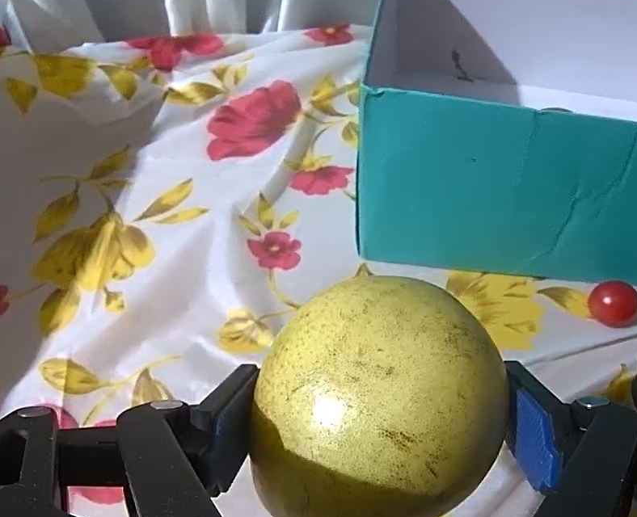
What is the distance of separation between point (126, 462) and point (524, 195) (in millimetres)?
237

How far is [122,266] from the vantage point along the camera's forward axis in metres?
0.335

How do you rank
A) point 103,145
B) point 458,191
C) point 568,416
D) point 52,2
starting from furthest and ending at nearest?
point 52,2
point 103,145
point 458,191
point 568,416

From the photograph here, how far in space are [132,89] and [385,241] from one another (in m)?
0.221

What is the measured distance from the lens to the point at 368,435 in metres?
0.106

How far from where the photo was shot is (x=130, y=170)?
391mm

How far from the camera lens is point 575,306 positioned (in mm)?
302

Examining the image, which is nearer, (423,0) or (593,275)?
(593,275)

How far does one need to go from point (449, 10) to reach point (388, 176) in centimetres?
20.4

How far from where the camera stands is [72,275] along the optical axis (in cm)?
33.3

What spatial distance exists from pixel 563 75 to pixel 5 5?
47.5 cm

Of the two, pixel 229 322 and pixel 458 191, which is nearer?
pixel 458 191

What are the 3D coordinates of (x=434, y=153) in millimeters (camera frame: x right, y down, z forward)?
(52, -48, 268)

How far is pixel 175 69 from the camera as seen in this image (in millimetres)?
458

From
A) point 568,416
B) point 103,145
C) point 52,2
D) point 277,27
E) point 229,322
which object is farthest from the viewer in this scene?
point 277,27

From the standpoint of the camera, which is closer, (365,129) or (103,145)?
(365,129)

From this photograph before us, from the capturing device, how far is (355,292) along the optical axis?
0.409 feet

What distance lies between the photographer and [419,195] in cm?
28.8

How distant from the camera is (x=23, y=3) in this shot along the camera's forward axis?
439 mm

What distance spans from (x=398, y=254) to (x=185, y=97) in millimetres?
214

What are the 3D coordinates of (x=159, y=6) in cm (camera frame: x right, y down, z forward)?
(-14.3, -21.7, 48.5)

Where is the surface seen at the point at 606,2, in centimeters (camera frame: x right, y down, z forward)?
(20.9, -18.8, 37.8)

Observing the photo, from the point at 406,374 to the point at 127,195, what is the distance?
12.09 inches
